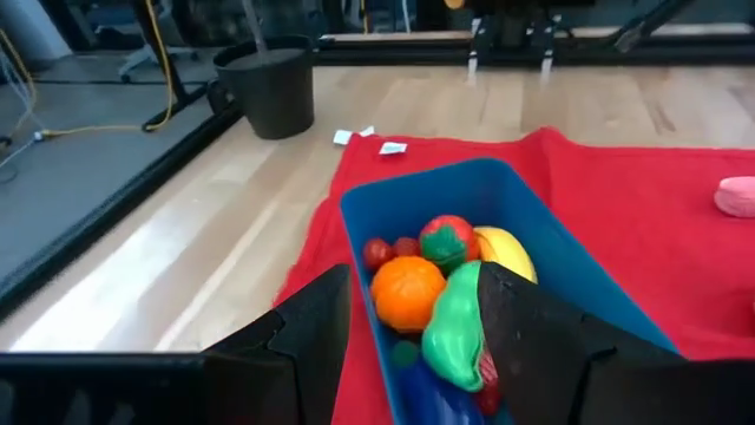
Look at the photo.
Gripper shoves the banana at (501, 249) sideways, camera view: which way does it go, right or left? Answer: Right.
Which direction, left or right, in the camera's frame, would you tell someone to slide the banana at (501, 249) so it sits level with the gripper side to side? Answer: Left.
